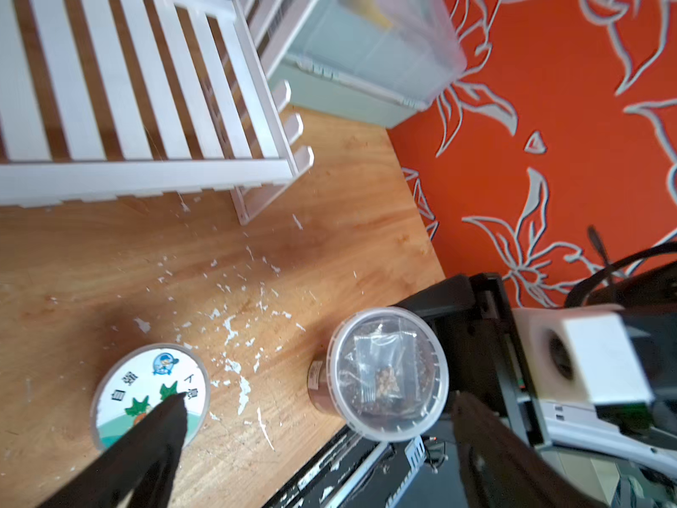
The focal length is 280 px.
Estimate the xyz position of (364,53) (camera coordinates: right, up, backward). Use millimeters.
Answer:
(42, 308, -463)

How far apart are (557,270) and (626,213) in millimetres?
142

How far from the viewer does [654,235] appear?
523 millimetres

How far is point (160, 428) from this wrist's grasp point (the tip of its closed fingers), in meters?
0.047

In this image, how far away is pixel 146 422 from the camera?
0.248 feet

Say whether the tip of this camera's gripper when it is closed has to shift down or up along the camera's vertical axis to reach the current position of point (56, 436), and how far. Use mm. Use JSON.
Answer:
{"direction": "down", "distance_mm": 99}

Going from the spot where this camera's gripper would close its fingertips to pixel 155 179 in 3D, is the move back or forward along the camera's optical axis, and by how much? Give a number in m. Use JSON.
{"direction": "forward", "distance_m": 0.108}

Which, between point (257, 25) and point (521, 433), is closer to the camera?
point (521, 433)

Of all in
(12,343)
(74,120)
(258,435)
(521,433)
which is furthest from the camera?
(258,435)

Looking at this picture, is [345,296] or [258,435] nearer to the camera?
[258,435]

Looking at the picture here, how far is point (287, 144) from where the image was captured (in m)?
0.301

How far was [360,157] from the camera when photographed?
637 millimetres

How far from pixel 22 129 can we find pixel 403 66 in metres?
0.542

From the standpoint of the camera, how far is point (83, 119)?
7.54 inches

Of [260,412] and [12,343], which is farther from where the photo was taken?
[260,412]

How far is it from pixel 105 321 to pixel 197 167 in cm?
18.0

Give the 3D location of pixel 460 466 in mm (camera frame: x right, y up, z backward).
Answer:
(38, -63, -95)

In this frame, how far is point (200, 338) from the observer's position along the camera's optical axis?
0.326 meters

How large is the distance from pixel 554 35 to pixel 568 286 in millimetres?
449

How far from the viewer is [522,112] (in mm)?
603

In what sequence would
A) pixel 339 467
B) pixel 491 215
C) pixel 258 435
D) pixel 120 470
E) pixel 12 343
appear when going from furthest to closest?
pixel 491 215 > pixel 339 467 > pixel 258 435 > pixel 12 343 > pixel 120 470

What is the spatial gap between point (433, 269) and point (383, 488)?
0.423 m

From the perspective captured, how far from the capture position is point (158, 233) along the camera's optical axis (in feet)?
1.061

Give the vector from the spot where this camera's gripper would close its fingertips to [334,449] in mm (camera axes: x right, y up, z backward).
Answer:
(0, -207, -308)

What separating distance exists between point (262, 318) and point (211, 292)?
0.077 metres

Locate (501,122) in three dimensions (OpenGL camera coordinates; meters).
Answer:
(0.345, 0.265, -0.630)

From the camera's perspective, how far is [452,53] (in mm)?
571
